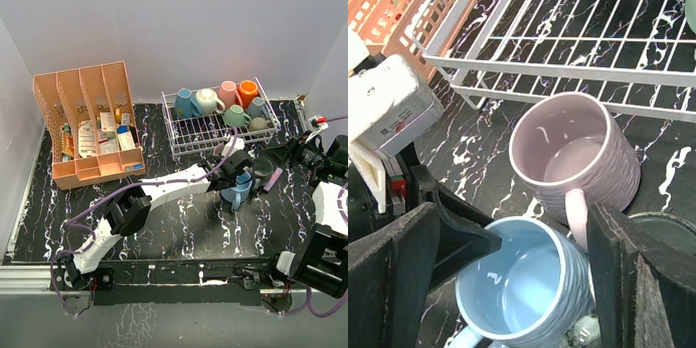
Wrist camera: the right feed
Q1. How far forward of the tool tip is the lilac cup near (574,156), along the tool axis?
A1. 183 millimeters

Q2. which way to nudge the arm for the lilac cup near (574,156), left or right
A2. right

